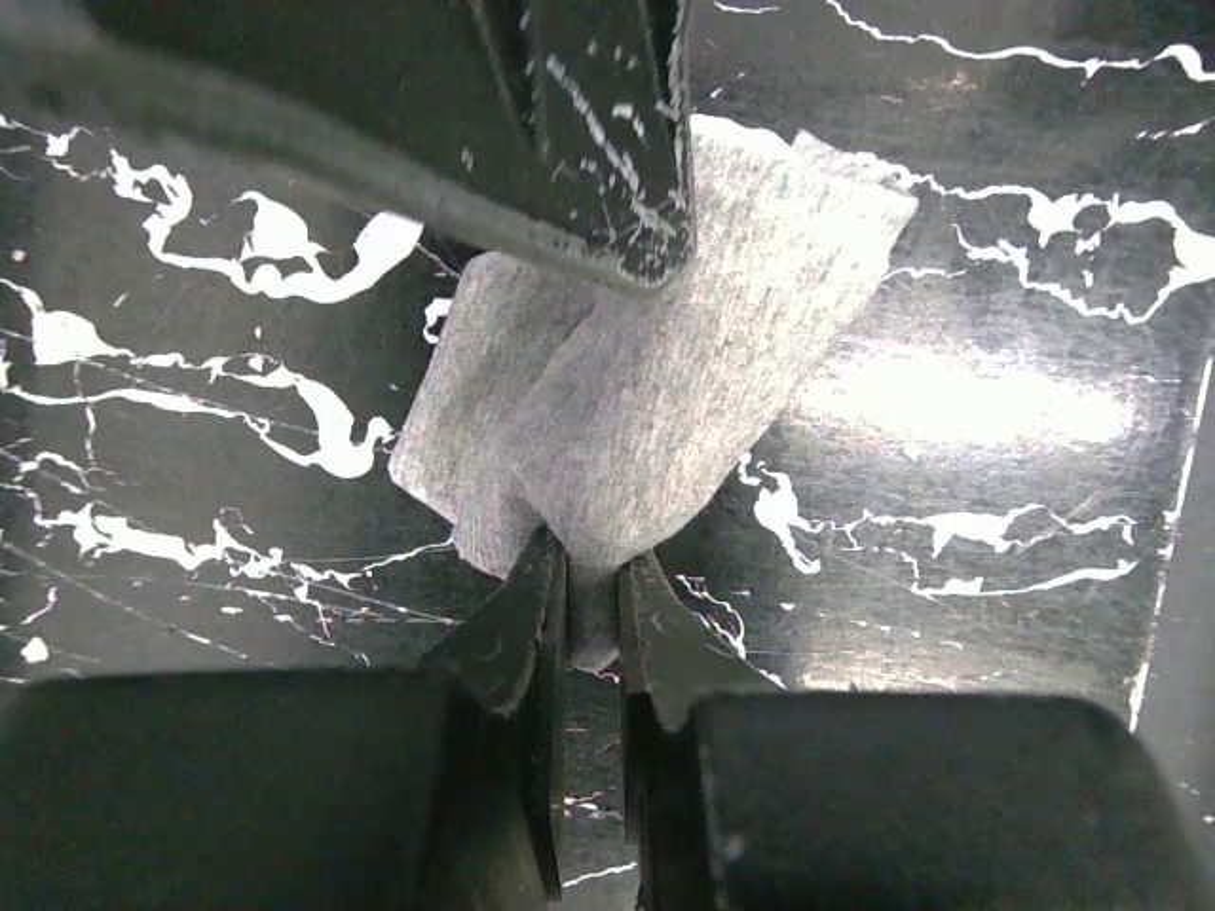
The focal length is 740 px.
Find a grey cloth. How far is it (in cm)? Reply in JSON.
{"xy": [583, 409], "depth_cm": 12.5}
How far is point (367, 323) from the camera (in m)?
0.17
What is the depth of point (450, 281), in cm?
16.4
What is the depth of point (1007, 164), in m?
0.15
